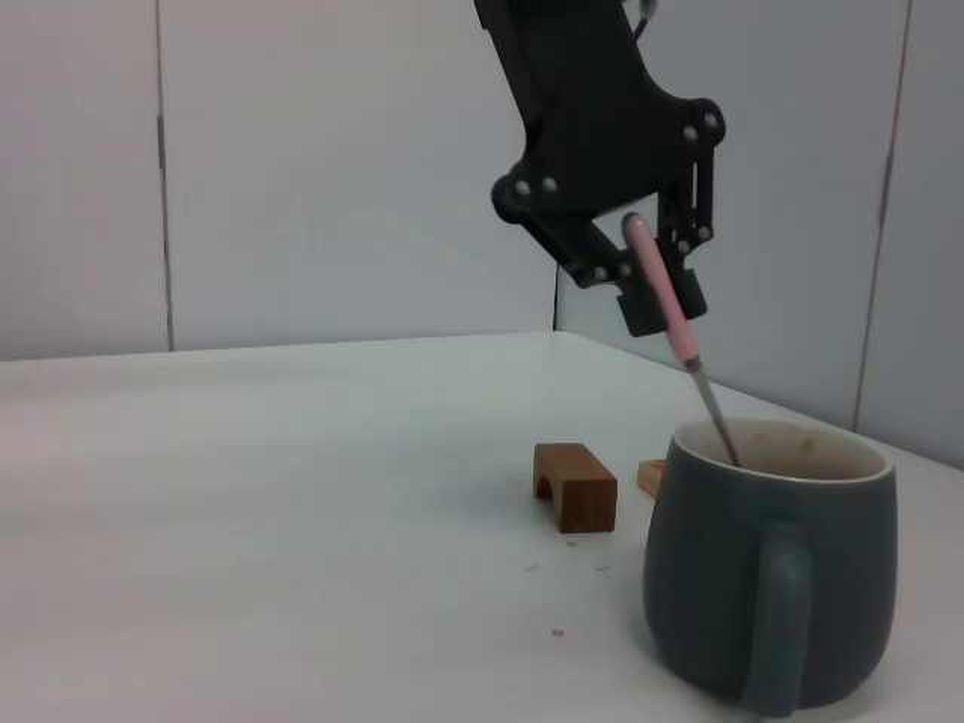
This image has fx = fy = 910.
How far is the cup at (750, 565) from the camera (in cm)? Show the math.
True size ≈ 8.8 cm
Edge pixels: (646, 552), (894, 584)
Size in the image = √((894 − 646)² + (584 − 552)²) = 250 px
Depth = focal length × true size / size in the image = 910 × 8.8 / 250 = 32.0 cm
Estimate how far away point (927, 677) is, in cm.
36.0
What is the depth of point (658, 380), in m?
0.83
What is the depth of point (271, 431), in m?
0.62
